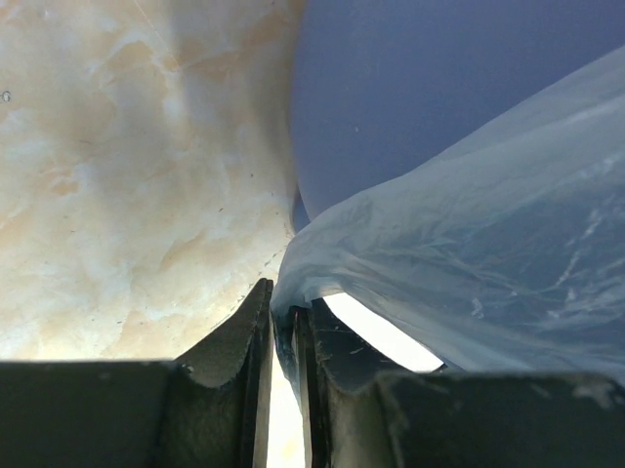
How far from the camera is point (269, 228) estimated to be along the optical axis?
0.182 m

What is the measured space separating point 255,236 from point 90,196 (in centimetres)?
6.9

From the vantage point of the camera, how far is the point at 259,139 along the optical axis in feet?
0.538

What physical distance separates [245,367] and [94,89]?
97 millimetres

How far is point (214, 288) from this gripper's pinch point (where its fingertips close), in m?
0.041

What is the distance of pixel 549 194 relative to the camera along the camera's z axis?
0.132 metres

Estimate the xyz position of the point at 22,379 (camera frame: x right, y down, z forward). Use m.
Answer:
(-0.023, 0.012, 0.032)

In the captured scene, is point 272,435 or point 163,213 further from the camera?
point 272,435

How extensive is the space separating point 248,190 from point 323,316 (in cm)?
7.7

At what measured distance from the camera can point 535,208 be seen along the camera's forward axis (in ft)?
0.442

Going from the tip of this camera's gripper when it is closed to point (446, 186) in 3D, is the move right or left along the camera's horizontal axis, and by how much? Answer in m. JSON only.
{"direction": "right", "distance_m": 0.054}

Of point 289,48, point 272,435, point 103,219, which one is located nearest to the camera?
point 103,219

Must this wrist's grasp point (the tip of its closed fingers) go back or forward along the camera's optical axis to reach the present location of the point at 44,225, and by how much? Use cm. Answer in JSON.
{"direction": "back", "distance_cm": 2.4}

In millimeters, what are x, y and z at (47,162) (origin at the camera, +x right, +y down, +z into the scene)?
(-79, -21, 120)

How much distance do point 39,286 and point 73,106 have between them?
0.058 meters

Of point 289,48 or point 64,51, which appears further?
point 289,48

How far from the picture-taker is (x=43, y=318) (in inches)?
5.29

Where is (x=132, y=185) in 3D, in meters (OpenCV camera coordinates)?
(-0.061, -0.016, 0.139)

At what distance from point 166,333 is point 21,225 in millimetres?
69

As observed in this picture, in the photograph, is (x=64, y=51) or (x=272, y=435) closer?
(x=64, y=51)

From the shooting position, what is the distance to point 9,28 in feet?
0.342

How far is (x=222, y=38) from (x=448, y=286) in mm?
116

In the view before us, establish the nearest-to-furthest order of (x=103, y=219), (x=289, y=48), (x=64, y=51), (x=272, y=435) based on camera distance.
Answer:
(x=64, y=51), (x=103, y=219), (x=289, y=48), (x=272, y=435)

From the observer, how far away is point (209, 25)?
137 millimetres

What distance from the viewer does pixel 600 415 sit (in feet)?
0.108

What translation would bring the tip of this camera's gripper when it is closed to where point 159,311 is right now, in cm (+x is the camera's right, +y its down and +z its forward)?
(-5.0, 1.1, 1.3)

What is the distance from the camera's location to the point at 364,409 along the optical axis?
0.138ft
